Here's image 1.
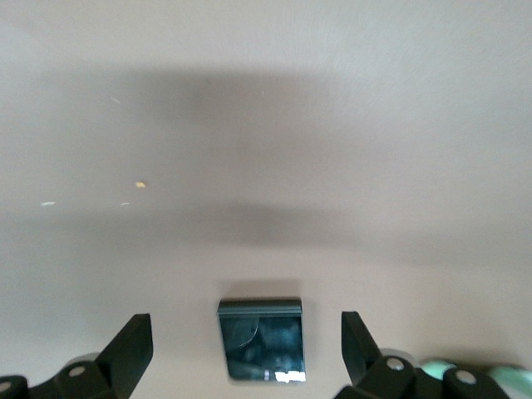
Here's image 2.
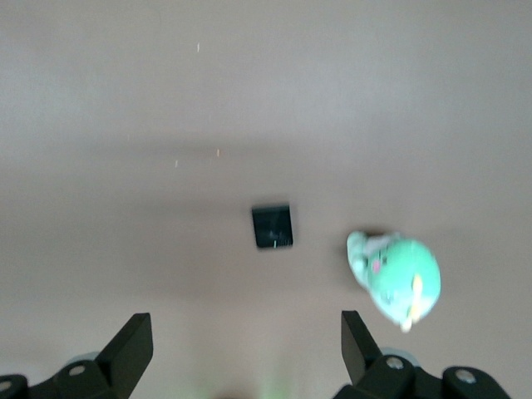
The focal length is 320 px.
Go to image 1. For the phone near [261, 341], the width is 7.1 cm.
